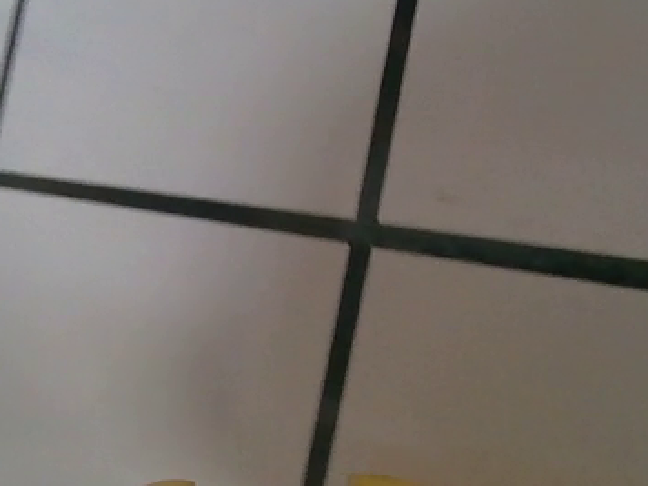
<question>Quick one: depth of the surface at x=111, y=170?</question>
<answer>14.3 centimetres</answer>
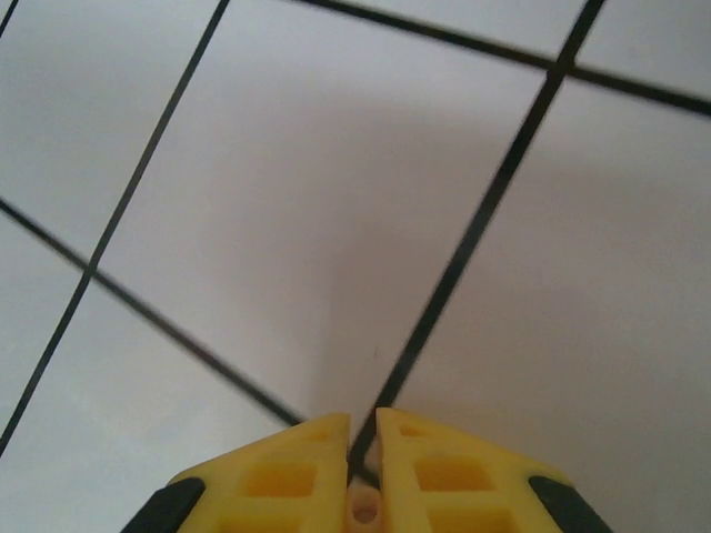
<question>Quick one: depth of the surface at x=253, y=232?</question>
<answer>11.7 centimetres</answer>
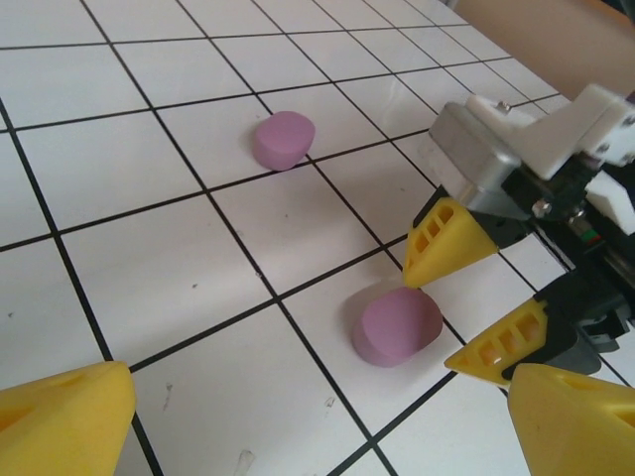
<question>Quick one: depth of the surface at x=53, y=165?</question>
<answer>26.7 centimetres</answer>
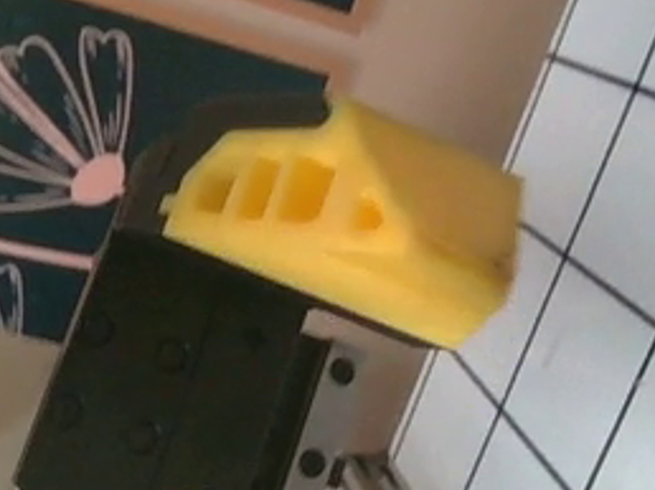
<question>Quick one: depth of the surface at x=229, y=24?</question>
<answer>67.7 centimetres</answer>
